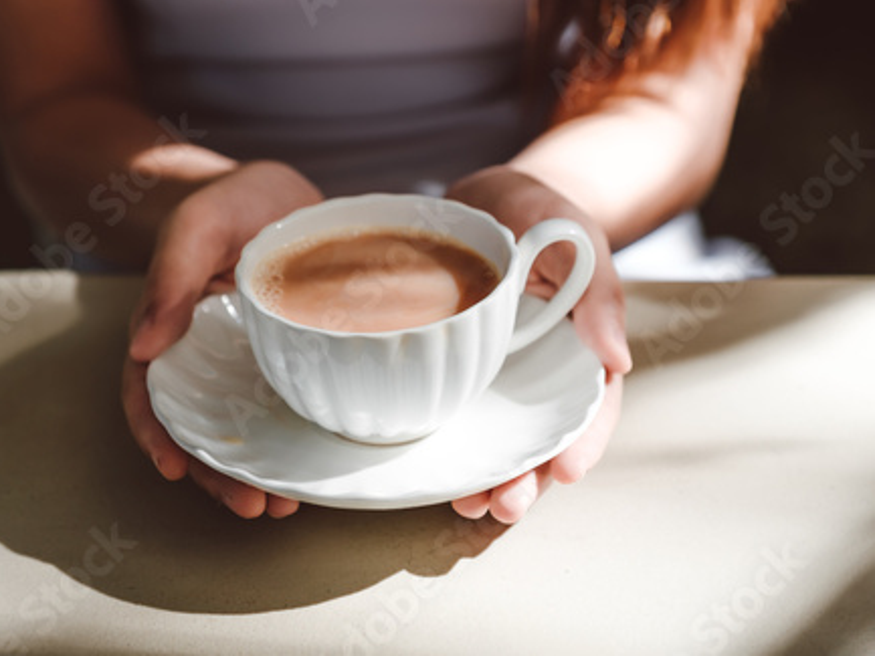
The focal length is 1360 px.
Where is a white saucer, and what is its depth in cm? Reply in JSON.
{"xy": [362, 473], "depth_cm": 44.7}
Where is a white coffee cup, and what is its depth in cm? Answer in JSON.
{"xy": [403, 356], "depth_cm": 43.3}
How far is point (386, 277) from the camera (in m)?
0.48
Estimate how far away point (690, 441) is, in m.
0.49
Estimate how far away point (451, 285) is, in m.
0.48
